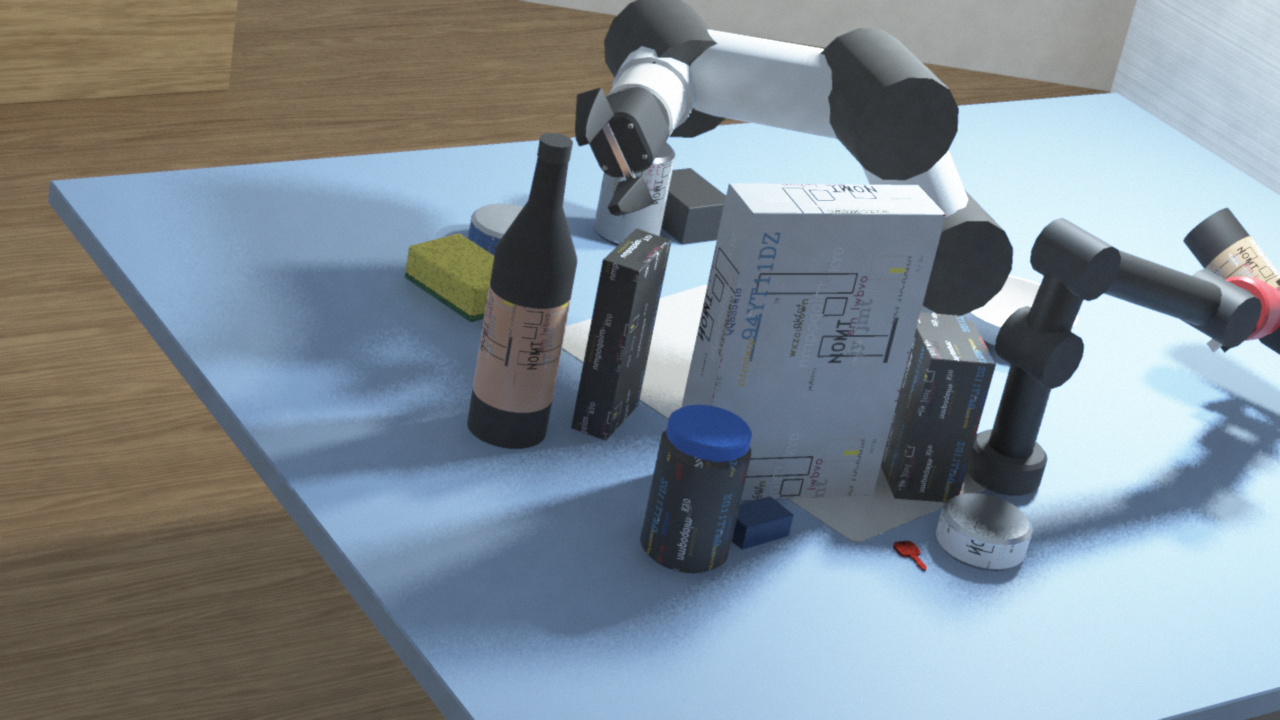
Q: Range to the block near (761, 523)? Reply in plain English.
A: The depth at the block near (761, 523) is 2.20 metres.
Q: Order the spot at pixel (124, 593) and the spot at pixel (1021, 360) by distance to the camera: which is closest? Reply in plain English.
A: Of the spot at pixel (124, 593) and the spot at pixel (1021, 360), the camera is closer to the spot at pixel (1021, 360).
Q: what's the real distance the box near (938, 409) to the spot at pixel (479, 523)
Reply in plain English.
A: Measured point to point, the box near (938, 409) and the spot at pixel (479, 523) are 0.45 metres apart.
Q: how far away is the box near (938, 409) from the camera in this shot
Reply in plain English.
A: The z-distance from the camera to the box near (938, 409) is 2.28 metres.
